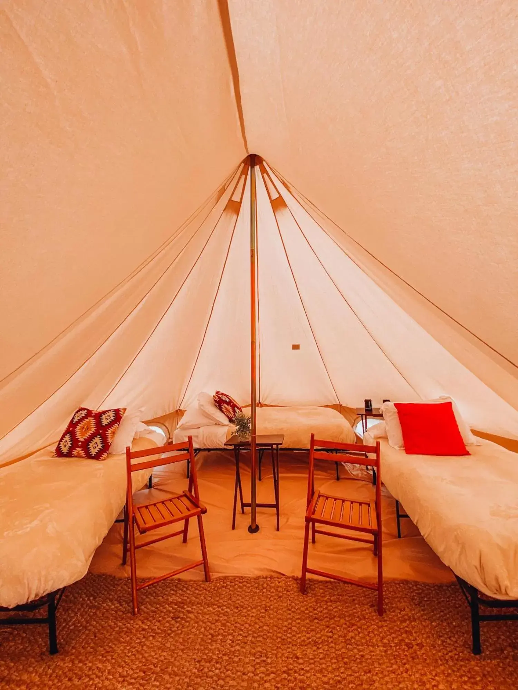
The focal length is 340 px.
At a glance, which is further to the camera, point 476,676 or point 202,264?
point 202,264

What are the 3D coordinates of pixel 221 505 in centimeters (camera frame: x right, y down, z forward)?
(-32, 141, 296)

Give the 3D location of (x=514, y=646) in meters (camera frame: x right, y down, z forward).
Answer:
(1.18, 1.39, 1.57)

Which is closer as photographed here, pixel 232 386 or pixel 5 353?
pixel 5 353

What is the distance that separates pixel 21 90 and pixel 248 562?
8.48ft

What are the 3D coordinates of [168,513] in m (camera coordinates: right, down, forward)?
(-0.56, 1.05, 2.11)

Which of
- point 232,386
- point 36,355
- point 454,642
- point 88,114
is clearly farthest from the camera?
point 232,386

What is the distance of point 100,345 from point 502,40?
2.64 metres

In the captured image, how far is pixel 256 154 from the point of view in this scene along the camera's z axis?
2.43m

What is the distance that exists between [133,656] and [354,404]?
128 inches

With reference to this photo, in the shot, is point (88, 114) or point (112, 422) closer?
point (88, 114)

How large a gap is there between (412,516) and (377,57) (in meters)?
2.26

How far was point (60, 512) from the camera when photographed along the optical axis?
71.1 inches

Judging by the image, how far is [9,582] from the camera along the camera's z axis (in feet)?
4.69

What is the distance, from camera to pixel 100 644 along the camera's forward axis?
1642 mm

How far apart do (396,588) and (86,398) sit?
2.95m

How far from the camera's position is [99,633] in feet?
5.60

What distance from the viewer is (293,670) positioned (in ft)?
4.83

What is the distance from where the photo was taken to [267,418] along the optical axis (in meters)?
3.92

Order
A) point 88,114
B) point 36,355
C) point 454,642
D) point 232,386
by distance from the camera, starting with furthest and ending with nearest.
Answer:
point 232,386 > point 36,355 > point 454,642 > point 88,114

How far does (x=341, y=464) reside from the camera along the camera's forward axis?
3.79 metres

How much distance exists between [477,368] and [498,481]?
0.71 meters

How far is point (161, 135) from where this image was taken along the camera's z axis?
61.3 inches
